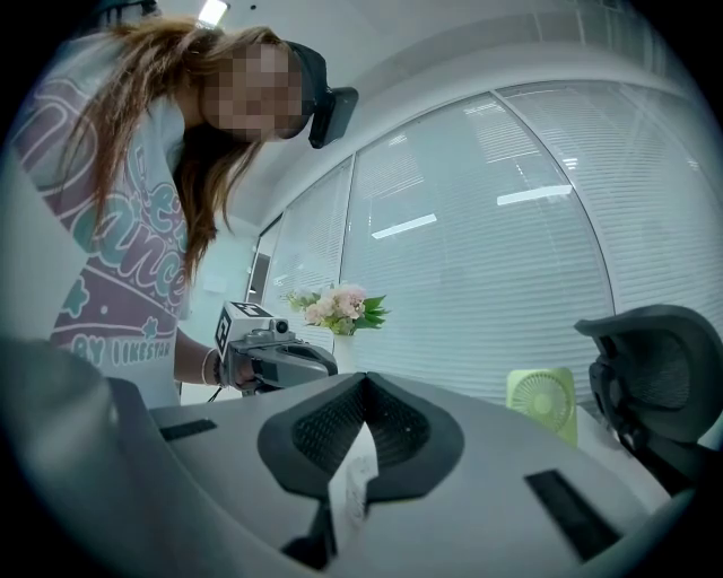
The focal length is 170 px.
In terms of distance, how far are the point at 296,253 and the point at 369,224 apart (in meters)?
0.755

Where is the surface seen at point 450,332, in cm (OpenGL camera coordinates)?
(27.4, -13.5, -51.4)

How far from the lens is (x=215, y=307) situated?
1790 mm

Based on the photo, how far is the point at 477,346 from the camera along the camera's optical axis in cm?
45.3

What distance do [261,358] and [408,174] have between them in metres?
0.970

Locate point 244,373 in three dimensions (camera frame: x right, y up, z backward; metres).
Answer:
(-0.153, -0.104, -0.176)

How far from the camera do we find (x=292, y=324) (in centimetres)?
112.1

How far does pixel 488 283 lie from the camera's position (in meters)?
0.469

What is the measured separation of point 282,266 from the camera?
1448 mm

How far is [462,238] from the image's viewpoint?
54.9cm

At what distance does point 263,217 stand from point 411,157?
103.04 inches

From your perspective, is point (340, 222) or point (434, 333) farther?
point (340, 222)

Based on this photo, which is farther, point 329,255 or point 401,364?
point 329,255

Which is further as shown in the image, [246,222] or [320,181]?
[246,222]

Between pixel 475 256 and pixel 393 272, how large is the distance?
317 mm

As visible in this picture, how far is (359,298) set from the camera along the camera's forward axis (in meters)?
0.391

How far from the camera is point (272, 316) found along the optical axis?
245 millimetres

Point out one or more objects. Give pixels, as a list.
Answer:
- small green fan (543, 401)
- container (355, 482)
- black office chair (656, 371)
